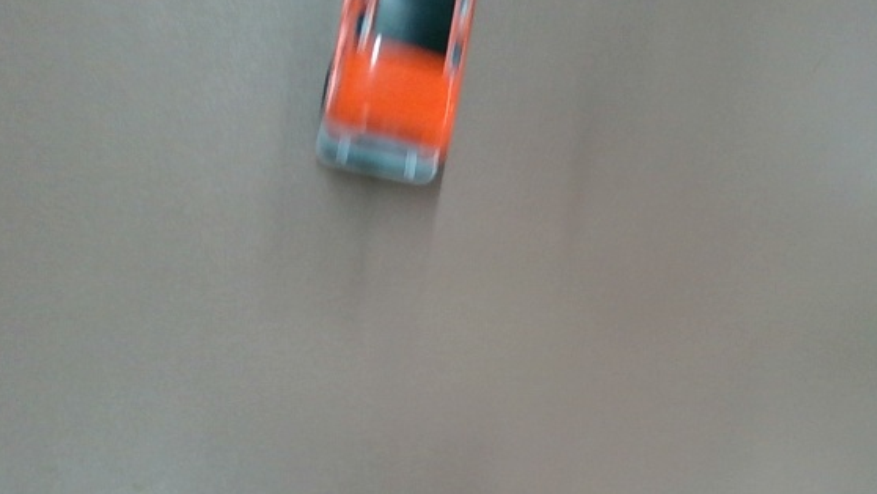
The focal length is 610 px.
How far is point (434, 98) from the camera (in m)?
0.23
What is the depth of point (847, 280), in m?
0.35
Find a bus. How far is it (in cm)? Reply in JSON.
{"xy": [403, 60], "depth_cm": 22.3}
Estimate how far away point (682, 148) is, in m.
0.31
